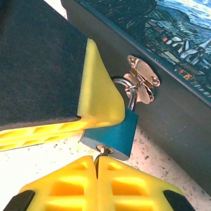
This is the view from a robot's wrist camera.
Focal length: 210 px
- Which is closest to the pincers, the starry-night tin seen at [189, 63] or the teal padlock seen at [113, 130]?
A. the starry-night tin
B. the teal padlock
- B. the teal padlock
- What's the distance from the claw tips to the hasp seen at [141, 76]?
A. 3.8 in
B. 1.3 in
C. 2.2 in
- C. 2.2 in
